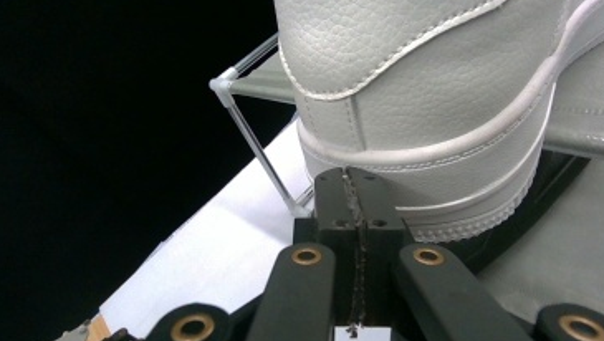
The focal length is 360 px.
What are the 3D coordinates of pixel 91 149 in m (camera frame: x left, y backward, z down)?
(0.635, -1.104, -0.062)

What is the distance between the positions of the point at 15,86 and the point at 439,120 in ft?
3.933

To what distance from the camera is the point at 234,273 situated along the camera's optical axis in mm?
421

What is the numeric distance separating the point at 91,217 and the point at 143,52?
539 mm

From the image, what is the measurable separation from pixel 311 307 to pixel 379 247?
0.026 metres

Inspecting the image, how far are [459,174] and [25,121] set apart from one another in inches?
47.73

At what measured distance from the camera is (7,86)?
0.959 metres

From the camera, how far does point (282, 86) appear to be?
0.923 feet

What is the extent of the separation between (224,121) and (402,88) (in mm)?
1302

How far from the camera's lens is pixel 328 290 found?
6.1cm

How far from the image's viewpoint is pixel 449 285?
0.202ft

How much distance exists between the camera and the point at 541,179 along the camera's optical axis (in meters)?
0.301

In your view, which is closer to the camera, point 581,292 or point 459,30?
point 459,30

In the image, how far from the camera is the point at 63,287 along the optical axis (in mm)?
1115

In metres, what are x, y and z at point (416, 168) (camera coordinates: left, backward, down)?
(-0.030, -0.094, -0.001)

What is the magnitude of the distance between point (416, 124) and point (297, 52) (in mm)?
36

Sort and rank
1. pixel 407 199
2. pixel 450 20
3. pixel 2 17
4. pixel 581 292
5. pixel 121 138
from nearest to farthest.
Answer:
pixel 450 20 → pixel 407 199 → pixel 581 292 → pixel 2 17 → pixel 121 138

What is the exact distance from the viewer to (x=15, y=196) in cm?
100.4

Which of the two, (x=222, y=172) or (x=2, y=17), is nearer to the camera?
(x=2, y=17)

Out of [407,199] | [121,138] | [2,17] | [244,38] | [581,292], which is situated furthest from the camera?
[244,38]

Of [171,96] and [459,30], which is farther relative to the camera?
[171,96]

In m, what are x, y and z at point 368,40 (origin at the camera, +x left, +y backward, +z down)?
(-0.015, -0.081, -0.029)

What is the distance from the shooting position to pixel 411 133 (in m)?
0.091
